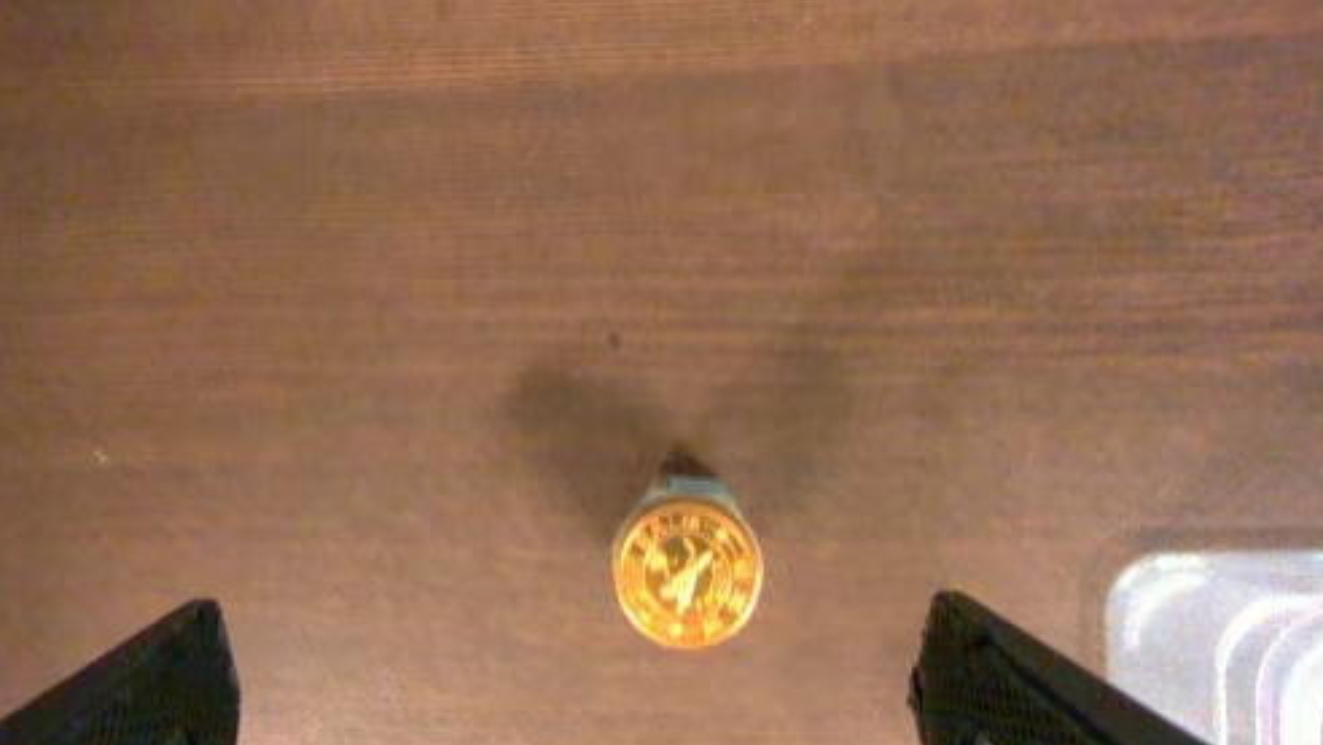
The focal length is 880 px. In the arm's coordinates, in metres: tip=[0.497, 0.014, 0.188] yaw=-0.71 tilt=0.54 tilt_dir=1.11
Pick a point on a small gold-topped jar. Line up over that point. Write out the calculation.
Small gold-topped jar: at (692, 582)
Where the gripper would land: (657, 492)
Gap right in the picture ≈ 0.010 m
Gap up in the picture ≈ -0.023 m
Picture right, in the arm's axes = (cos(yaw), sin(yaw)) = (cos(-0.71), sin(-0.71)) = (0.758, -0.652)
Picture up, in the arm's axes = (-sin(yaw), cos(yaw)) = (0.652, 0.758)
Move = gap right × picture right + gap up × picture up = 0.010 × (0.758, -0.652) + (-0.023) × (0.652, 0.758) = (-0.007, -0.024) m
Goal = tip + move = (0.497, 0.014) + (-0.007, -0.024) = (0.490, -0.010) m
Length of the move = √((-0.007)² + (-0.024)²) = 0.025 m
Lined up before moving (within 0.02 m)? 0.025 ≥ 0.02, so no
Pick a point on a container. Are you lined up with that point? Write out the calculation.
Container: at (1267, 644)
Where the gripper would land: (657, 492)
Gap right in the picture ≈ 0.181 m
Gap up in the picture ≈ -0.046 m
Picture right, in the arm's axes = (cos(yaw), sin(yaw)) = (cos(-0.71), sin(-0.71)) = (0.758, -0.652)
Picture up, in the arm's axes = (-sin(yaw), cos(yaw)) = (0.652, 0.758)
Move = gap right × picture right + gap up × picture up = 0.181 × (0.758, -0.652) + (-0.046) × (0.652, 0.758) = (0.107, -0.153) m
Goal = tip + move = (0.497, 0.014) + (0.107, -0.153) = (0.604, -0.139) m
Length of the move = √(0.107² + (-0.153)²) = 0.187 m
Lined up (within 0.02 m)? 0.187 ≥ 0.02, so no
